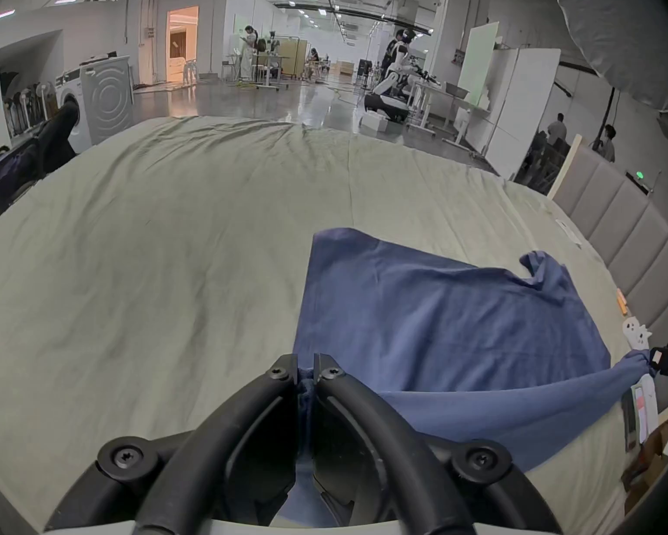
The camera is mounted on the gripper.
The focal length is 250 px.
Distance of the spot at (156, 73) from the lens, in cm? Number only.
395.2
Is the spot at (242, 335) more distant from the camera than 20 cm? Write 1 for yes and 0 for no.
1
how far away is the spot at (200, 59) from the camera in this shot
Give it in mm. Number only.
4112
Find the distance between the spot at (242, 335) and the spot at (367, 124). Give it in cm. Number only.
313.5
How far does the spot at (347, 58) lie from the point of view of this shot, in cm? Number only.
519.4
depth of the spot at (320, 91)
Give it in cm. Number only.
444.7
